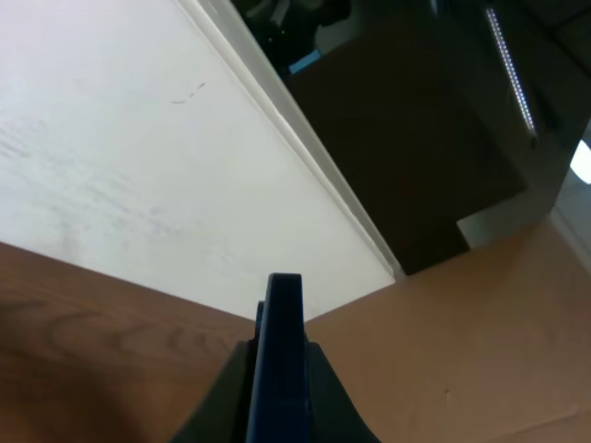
Input: Distance, the spot at pixel (0, 332) to the spot at pixel (480, 411) (inches)? Just the number.
Output: 36.7
Input: How far into the scene is the spot at pixel (355, 303), counting from the camera (inches)? Just the number.
Output: 44.3
Input: If I drew a straight line from the spot at pixel (230, 163) to the spot at pixel (456, 373), how long would it be (inches)? Just the number.
Output: 30.9
